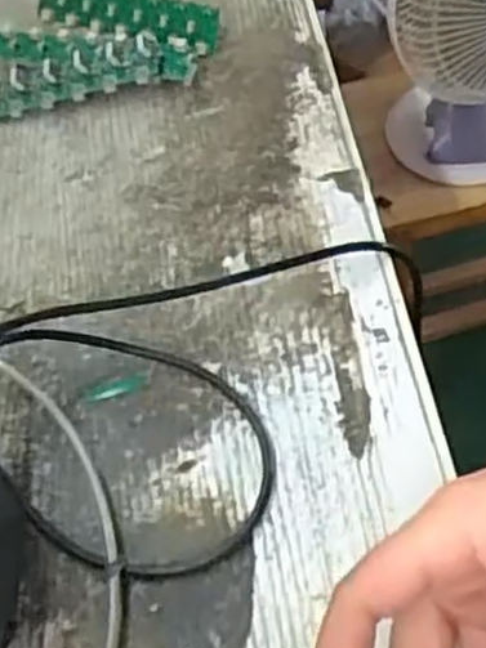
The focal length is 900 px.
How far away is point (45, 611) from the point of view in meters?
0.368

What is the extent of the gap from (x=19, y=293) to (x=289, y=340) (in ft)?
0.465

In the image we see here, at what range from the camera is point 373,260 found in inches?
17.40

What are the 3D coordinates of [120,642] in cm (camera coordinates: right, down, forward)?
(-4.6, 12.0, 35.6)

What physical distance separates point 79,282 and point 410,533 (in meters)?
0.236

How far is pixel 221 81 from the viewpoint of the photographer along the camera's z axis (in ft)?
1.764

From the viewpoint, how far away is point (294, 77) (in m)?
0.530

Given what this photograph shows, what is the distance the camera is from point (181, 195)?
0.486m

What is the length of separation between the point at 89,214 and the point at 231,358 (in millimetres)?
125

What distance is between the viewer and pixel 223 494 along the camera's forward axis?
38.7 cm

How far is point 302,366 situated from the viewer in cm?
41.7

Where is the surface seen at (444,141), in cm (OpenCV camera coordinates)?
(20.2, -18.3, 88.3)

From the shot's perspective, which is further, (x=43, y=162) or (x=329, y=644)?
(x=43, y=162)

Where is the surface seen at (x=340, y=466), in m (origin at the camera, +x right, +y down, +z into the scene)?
(0.042, 0.060, 0.387)

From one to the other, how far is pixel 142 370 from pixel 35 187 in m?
0.141

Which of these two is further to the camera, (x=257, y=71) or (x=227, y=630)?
(x=257, y=71)

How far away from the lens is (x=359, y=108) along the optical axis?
94.3 cm

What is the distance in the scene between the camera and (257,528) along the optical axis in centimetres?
37.6

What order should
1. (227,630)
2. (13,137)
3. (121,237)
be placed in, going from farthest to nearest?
(13,137), (121,237), (227,630)

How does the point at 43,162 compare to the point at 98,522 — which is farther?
the point at 43,162

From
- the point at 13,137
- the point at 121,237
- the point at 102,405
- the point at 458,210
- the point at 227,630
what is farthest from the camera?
the point at 458,210

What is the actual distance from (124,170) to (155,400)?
151 millimetres

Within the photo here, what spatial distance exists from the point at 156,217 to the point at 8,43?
0.174m
